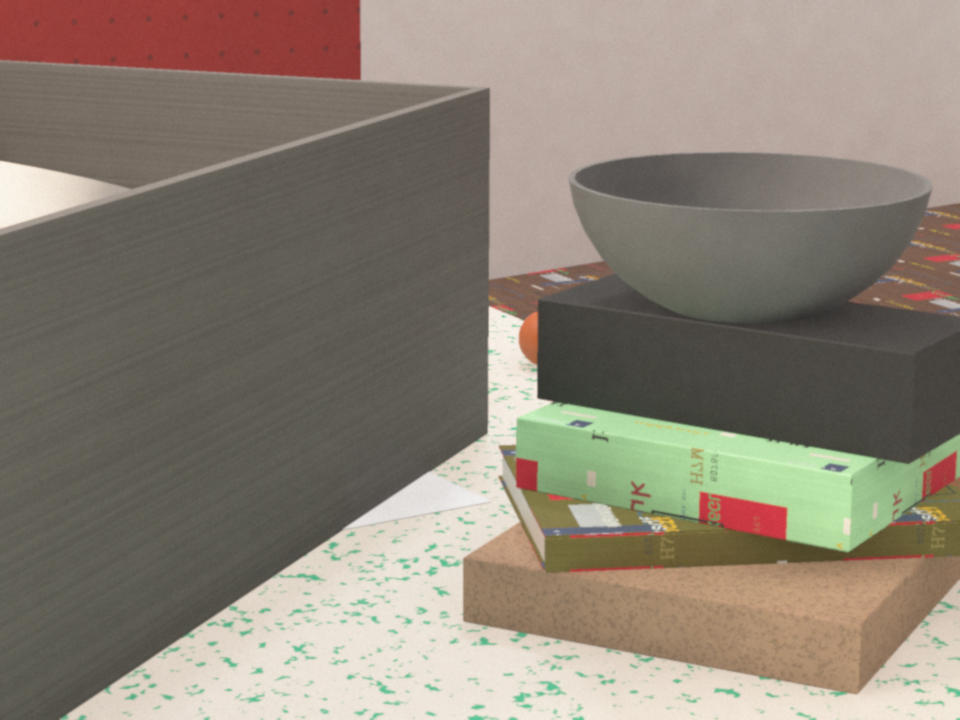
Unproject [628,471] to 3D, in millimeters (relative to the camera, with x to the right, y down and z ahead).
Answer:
(73, 55, 1095)

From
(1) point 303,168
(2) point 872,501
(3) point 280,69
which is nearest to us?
(2) point 872,501

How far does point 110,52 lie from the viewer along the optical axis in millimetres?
1861

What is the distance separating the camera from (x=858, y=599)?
1031 mm

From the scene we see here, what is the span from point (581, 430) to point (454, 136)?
0.283 m

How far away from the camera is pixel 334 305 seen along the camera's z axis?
3.920 ft

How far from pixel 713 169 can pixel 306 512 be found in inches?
11.18

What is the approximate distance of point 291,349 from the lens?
115.2 centimetres

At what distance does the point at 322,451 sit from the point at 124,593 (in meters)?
0.204

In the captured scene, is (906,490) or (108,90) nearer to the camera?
(906,490)

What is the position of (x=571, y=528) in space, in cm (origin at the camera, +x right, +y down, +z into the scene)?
(4.4, 8.1, 107.2)

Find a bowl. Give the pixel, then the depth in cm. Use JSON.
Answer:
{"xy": [748, 245], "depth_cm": 103.5}

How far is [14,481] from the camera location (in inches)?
36.48

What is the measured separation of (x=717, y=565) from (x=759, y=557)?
2.1cm

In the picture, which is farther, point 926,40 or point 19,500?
point 926,40

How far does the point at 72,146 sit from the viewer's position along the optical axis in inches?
58.41

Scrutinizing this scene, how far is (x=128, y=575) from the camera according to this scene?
1.021 metres

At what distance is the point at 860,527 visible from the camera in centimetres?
104.7
